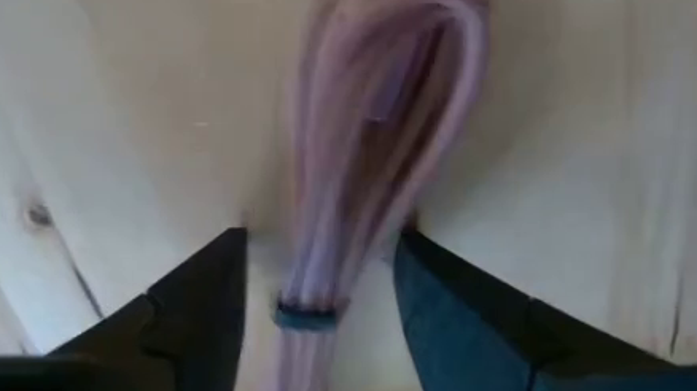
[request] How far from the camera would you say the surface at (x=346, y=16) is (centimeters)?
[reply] Looks like 8.0 cm.
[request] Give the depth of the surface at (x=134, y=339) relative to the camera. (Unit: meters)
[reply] Close to 0.059 m.
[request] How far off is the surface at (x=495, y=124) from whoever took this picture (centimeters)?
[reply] That's 9.6 cm.
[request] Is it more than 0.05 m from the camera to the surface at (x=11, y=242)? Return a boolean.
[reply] True
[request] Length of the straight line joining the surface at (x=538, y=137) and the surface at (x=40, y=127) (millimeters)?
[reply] It comes to 94 mm.
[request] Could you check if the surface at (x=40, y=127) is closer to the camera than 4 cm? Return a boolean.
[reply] False
